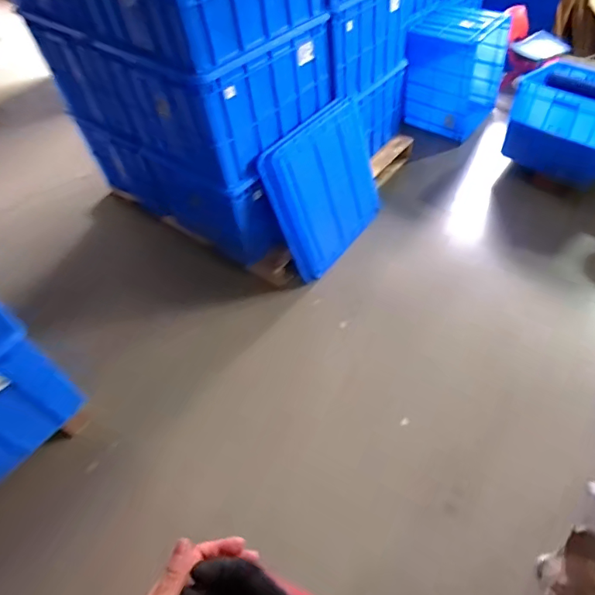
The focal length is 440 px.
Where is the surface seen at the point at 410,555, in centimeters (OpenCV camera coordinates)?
(46.3, 100.3, 189.7)

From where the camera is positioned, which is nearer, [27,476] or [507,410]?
[27,476]

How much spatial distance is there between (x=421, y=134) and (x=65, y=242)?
6.271 ft

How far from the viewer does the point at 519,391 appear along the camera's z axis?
1758mm

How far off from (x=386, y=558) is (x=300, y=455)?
20.51 inches

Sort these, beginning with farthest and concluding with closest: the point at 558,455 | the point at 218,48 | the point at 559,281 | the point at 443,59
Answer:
the point at 443,59 → the point at 559,281 → the point at 558,455 → the point at 218,48

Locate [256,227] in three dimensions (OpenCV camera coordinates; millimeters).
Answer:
(-145, -270, 1672)

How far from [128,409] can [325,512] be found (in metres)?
0.89

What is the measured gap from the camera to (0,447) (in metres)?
1.35

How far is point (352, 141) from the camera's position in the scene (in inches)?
68.45

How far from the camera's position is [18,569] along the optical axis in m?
1.56

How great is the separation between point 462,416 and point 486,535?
421mm

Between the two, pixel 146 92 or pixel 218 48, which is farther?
pixel 146 92

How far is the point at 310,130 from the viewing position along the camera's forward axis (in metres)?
1.58

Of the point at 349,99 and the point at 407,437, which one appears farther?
the point at 407,437

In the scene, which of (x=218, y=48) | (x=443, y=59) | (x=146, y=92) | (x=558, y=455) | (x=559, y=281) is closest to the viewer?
(x=218, y=48)

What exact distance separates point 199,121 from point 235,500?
136.0 centimetres

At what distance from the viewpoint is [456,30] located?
6.580 feet

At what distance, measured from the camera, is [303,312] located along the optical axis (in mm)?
1851

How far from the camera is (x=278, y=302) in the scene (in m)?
1.85

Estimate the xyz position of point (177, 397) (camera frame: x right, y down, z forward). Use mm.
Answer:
(-422, 345, 1778)

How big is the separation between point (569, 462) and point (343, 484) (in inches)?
34.81

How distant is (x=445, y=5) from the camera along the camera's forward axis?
90.51 inches
